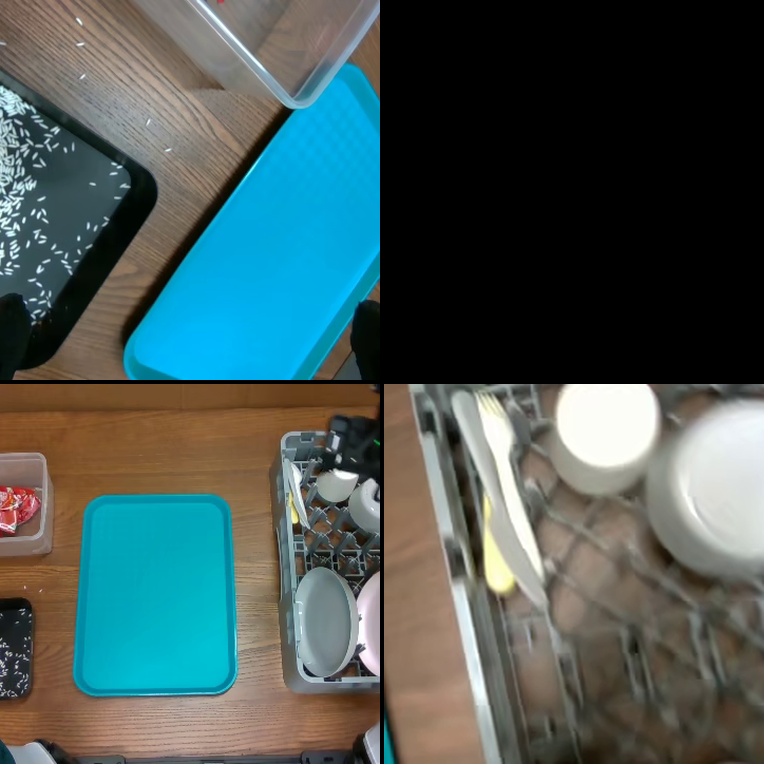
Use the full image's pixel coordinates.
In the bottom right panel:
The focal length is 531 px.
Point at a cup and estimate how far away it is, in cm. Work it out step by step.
Pixel: (608, 425)
Edges: (554, 422), (658, 438)
Size in pixels = √((658 - 554)² + (438 - 422)²) = 105 px
Real size ≈ 6.0 cm
Distance = focal length × real size / size in pixels = 531 × 6.0 / 105 = 30.3 cm
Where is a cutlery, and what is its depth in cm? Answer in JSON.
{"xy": [500, 502], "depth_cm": 37.3}
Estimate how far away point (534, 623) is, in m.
0.409
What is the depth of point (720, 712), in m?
0.393
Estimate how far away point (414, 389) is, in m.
0.335
